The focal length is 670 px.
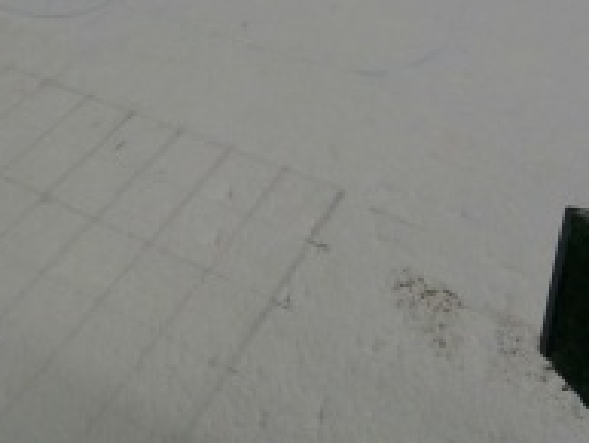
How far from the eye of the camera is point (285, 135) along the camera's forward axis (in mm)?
224

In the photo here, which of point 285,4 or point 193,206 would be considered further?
point 285,4

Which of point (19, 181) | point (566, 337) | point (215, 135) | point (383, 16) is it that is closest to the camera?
point (566, 337)

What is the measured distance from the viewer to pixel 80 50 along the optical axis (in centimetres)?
25.0

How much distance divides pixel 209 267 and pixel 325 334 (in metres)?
0.04

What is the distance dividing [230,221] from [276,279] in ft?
0.08

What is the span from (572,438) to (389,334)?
45mm

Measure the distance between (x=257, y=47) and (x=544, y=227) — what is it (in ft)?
0.41

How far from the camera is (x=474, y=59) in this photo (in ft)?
0.86

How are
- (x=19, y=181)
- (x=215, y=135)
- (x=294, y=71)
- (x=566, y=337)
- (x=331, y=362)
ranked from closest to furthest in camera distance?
(x=566, y=337) → (x=331, y=362) → (x=19, y=181) → (x=215, y=135) → (x=294, y=71)

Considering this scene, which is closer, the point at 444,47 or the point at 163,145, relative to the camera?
the point at 163,145

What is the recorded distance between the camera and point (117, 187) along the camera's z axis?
0.20 m

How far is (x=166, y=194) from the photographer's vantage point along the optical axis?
0.658 feet

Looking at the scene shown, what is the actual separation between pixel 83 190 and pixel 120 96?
0.162ft

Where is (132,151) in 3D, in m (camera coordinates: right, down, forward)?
(-0.053, -0.023, 0.212)

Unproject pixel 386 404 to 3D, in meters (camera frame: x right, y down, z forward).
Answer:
(0.020, 0.042, 0.159)

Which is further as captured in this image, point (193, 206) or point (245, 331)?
point (193, 206)

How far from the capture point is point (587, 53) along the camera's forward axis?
27.1 centimetres

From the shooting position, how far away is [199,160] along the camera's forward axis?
0.696ft

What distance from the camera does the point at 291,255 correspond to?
189 millimetres

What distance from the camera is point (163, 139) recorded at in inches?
8.57

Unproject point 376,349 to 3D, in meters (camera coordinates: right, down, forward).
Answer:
(0.019, 0.032, 0.169)

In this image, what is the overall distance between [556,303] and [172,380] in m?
0.09
